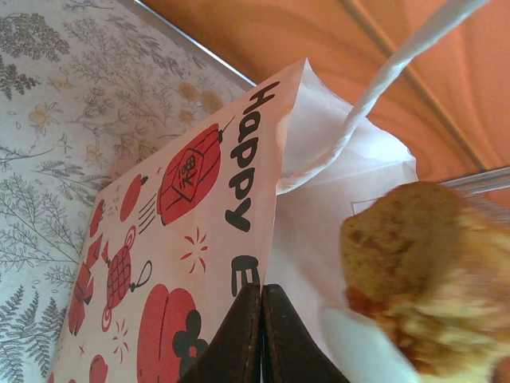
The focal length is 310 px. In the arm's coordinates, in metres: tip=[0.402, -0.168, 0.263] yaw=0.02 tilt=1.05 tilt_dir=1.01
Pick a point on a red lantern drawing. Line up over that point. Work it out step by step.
Red lantern drawing: pixel (192, 171)
Where the gripper would land: (183, 300)
Error right in the image ~ 0.007 m
Error up in the image ~ 0.063 m
Image right, in the arm's axes = (cos(yaw), sin(yaw)) = (cos(0.02), sin(0.02)) = (1.000, 0.020)
Image up, in the arm's axes = (-sin(yaw), cos(yaw)) = (-0.020, 1.000)
Move = error right * image right + error up * image up = 0.007 * (1.000, 0.020) + 0.063 * (-0.020, 1.000) = (0.006, 0.063) m
New position = tip + move = (0.402, -0.168) + (0.006, 0.063) = (0.408, -0.105) m
Distance to move = sqrt(0.006**2 + 0.063**2) = 0.063 m
Lined up before moving (within 0.02 m)? 0.063 >= 0.02, so no
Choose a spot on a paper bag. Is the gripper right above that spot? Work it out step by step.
Paper bag: pixel (179, 234)
Where the gripper would land: (183, 300)
Error right in the image ~ 0.005 m
Error up in the image ~ 0.031 m
Image right, in the arm's axes = (cos(yaw), sin(yaw)) = (cos(0.02), sin(0.02)) = (1.000, 0.020)
Image up, in the arm's axes = (-sin(yaw), cos(yaw)) = (-0.020, 1.000)
Move = error right * image right + error up * image up = 0.005 * (1.000, 0.020) + 0.031 * (-0.020, 1.000) = (0.004, 0.031) m
New position = tip + move = (0.402, -0.168) + (0.004, 0.031) = (0.406, -0.137) m
Distance to move = sqrt(0.004**2 + 0.031**2) = 0.031 m
Lined up (within 0.02 m)? 0.031 >= 0.02, so no
